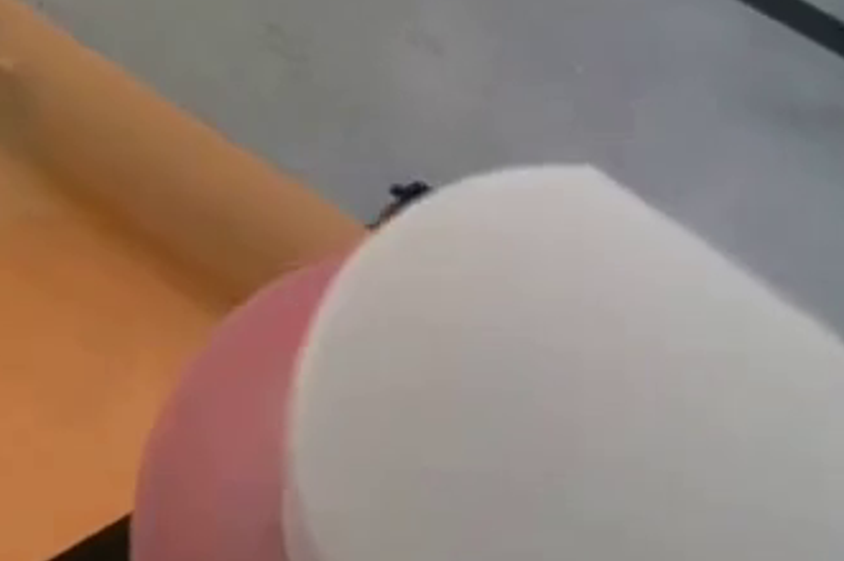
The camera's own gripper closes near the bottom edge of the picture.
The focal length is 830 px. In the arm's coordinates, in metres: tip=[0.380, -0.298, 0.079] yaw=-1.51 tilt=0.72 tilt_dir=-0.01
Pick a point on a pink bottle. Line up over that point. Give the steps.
Pink bottle: at (511, 498)
Going straight down, the gripper lands at: (415, 532)
Gap right in the image ~ -0.003 m
Gap up in the image ~ -0.009 m, ignoring height (the point only appears above the landing spot because of the viewpoint)
Image right, in the arm's axes = (cos(yaw), sin(yaw)) = (cos(-1.51), sin(-1.51)) = (0.061, -0.998)
Image up, in the arm's axes = (-sin(yaw), cos(yaw)) = (0.998, 0.061)
Move = gap right * image right + gap up * image up = -0.003 * (0.061, -0.998) + (-0.009) * (0.998, 0.061) = (-0.009, 0.002) m
New position = tip + move = (0.380, -0.298) + (-0.009, 0.002) = (0.371, -0.296) m
Length of the move = sqrt((-0.009)**2 + 0.002**2) = 0.009 m
Already lined up (within 0.02 m)? 0.009 < 0.02, so yes
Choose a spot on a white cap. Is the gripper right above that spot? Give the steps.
White cap: at (585, 498)
Going straight down, the gripper lands at: (415, 532)
Gap right in the image ~ 0.002 m
Gap up in the image ~ -0.009 m, ignoring height (the point only appears above the landing spot because of the viewpoint)
Image right, in the arm's axes = (cos(yaw), sin(yaw)) = (cos(-1.51), sin(-1.51)) = (0.061, -0.998)
Image up, in the arm's axes = (-sin(yaw), cos(yaw)) = (0.998, 0.061)
Move = gap right * image right + gap up * image up = 0.002 * (0.061, -0.998) + (-0.009) * (0.998, 0.061) = (-0.009, -0.003) m
New position = tip + move = (0.380, -0.298) + (-0.009, -0.003) = (0.371, -0.301) m
Length of the move = sqrt((-0.009)**2 + (-0.003)**2) = 0.009 m
Lined up (within 0.02 m)? 0.009 < 0.02, so yes
